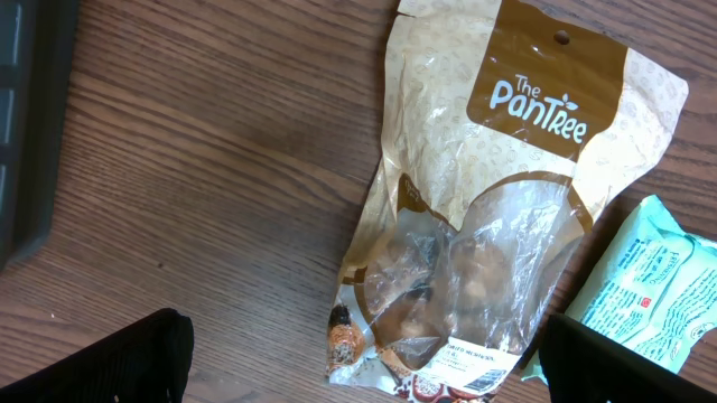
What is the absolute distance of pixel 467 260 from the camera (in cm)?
17.9

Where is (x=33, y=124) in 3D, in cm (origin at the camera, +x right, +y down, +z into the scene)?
(-16.3, -3.9, 18.0)

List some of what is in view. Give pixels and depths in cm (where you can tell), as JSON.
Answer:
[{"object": "white barcode label", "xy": [483, 367], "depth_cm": 19.1}, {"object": "brown-and-clear PanTree snack bag", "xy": [505, 213]}, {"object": "teal packet", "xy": [657, 284], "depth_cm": 18.9}]

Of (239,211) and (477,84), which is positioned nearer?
(477,84)

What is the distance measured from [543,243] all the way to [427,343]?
0.078m

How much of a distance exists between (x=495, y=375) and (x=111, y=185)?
249 millimetres

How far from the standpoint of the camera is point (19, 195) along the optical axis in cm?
18.4

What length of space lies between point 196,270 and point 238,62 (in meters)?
0.130

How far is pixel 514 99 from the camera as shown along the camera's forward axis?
6.33 inches

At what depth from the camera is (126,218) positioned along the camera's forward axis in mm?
225

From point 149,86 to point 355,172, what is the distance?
12.7 cm

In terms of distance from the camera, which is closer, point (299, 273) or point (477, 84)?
point (477, 84)

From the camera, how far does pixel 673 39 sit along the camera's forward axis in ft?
0.612

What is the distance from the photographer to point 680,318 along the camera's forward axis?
19.5cm

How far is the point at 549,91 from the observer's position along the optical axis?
16.2 centimetres

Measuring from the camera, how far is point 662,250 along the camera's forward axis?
0.185 meters

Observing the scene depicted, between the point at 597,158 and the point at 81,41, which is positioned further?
the point at 81,41

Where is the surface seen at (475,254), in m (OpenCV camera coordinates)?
(0.057, 0.026, 0.179)
